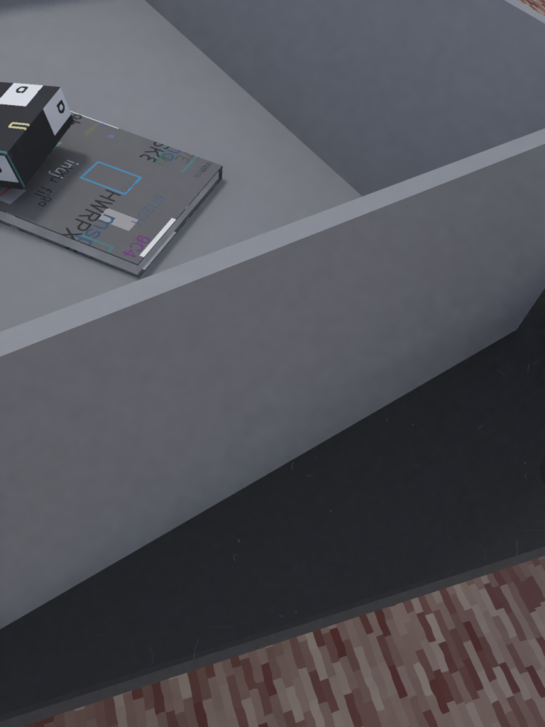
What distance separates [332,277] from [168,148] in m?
0.304

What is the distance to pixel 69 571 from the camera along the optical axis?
0.859 feet

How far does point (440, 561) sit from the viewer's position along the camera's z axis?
0.304 meters

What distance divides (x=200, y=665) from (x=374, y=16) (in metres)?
0.400

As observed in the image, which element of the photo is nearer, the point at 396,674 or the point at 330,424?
the point at 330,424

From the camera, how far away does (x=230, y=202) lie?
0.452 metres

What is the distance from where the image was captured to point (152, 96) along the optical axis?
527 millimetres

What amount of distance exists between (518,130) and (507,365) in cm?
14.3

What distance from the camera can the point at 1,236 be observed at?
0.403 meters

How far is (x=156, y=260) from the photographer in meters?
0.406

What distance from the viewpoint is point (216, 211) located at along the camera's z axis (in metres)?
0.444

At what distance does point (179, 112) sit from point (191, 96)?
0.030m

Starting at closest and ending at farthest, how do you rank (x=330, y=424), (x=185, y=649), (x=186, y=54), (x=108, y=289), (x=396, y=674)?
1. (x=185, y=649)
2. (x=330, y=424)
3. (x=108, y=289)
4. (x=186, y=54)
5. (x=396, y=674)

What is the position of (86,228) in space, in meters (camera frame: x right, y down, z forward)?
(-0.124, -0.090, 0.399)

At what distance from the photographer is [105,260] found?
397mm

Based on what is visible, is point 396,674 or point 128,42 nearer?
point 128,42

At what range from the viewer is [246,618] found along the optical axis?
0.909 ft

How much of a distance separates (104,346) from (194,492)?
132 millimetres

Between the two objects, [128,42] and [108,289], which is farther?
[128,42]

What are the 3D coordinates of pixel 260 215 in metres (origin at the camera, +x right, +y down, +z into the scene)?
(-0.009, -0.111, 0.447)

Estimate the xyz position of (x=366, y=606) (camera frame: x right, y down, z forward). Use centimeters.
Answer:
(4.6, 12.0, 29.5)

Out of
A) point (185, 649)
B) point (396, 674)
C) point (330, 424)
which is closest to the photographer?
point (185, 649)

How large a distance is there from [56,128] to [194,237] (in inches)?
4.71
